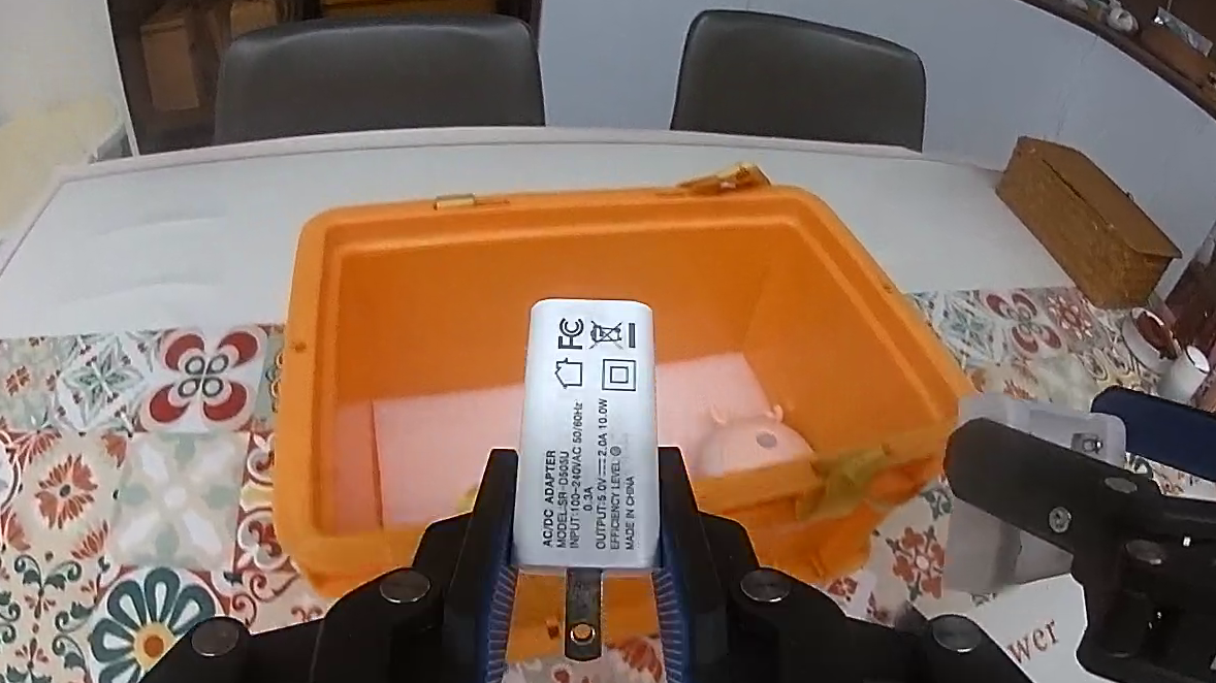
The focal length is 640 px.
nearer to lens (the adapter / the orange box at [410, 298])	adapter
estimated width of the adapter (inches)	0.8
